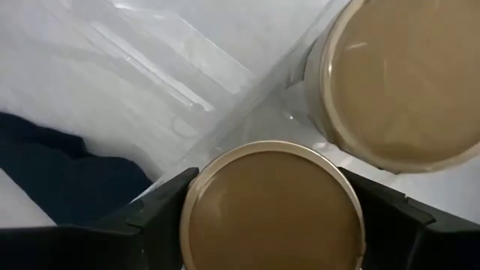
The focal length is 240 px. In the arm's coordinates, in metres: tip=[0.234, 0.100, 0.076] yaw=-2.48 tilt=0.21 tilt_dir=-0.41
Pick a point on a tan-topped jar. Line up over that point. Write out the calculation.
Tan-topped jar: at (274, 206)
Where the gripper would land: (268, 176)
Error right in the image ≈ 0.002 m
Error up in the image ≈ -0.002 m
Image right, in the arm's axes = (cos(yaw), sin(yaw)) = (cos(-2.48), sin(-2.48)) = (-0.789, -0.614)
Image up, in the arm's axes = (-sin(yaw), cos(yaw)) = (0.614, -0.789)
Move = error right × image right + error up × image up = 0.002 × (-0.789, -0.614) + (-0.002) × (0.614, -0.789) = (-0.003, 0.000) m
New position = tip + move = (0.234, 0.100) + (-0.003, 0.000) = (0.231, 0.100) m
Length of the move = √((-0.003)² + 0.000²) = 0.003 m
Lined up before the move (within 0.02 m)? 0.003 < 0.02, so yes
